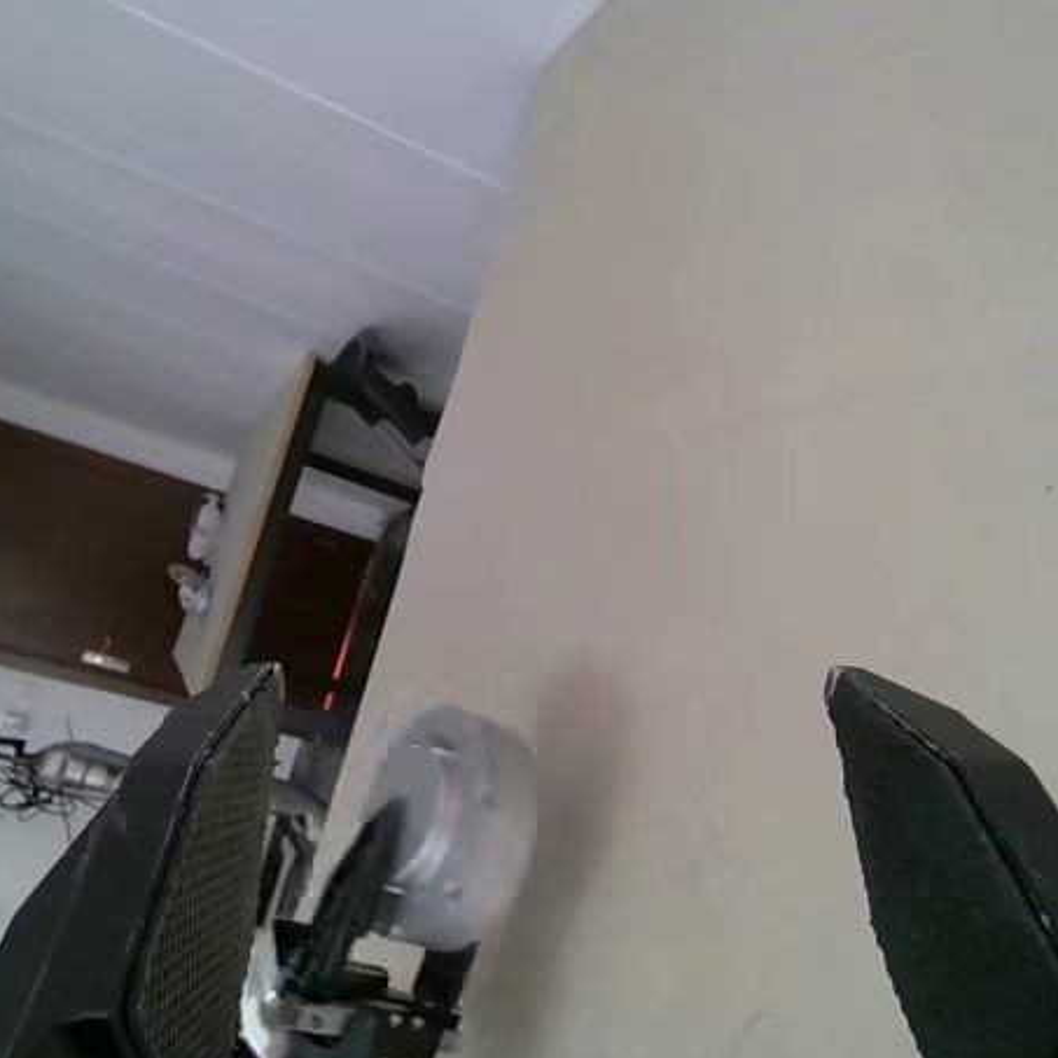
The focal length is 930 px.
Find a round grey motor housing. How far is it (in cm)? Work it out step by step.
Location: (458, 776)
Edges: (454, 708), (454, 949)
Span in pixels = 949 - 708 = 241 px
Real span ~ 8.9 cm
Depth = focal length * real span / span in pixels = 930 * 8.9 / 241 = 34.3 cm
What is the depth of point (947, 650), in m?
0.227
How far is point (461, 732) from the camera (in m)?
0.355
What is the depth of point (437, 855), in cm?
33.3
